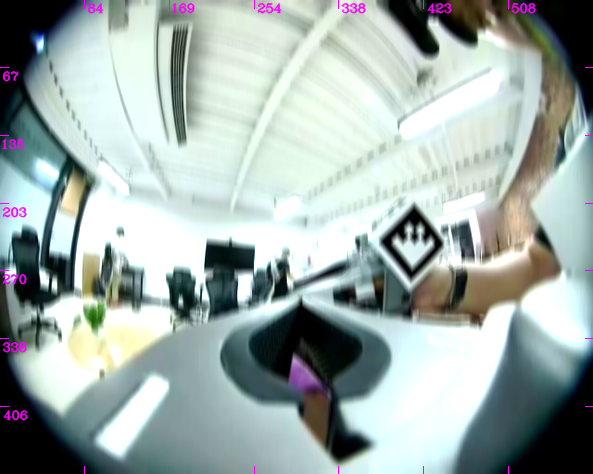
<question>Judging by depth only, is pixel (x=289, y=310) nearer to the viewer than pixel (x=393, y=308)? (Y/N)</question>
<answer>Y.</answer>
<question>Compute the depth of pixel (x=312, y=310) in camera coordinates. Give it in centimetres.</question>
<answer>8.8 cm.</answer>
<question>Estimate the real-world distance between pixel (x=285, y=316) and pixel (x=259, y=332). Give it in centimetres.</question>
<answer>2.5 cm.</answer>
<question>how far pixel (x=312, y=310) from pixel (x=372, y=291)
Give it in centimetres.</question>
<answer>8.7 cm.</answer>
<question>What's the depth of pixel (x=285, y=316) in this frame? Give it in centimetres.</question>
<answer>8.4 cm.</answer>
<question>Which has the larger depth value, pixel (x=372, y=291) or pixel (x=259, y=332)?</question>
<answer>Pixel (x=372, y=291).</answer>
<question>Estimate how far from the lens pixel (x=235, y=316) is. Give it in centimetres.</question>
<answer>7.3 cm.</answer>
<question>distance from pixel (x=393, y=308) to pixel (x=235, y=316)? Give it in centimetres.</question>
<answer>14.7 cm.</answer>
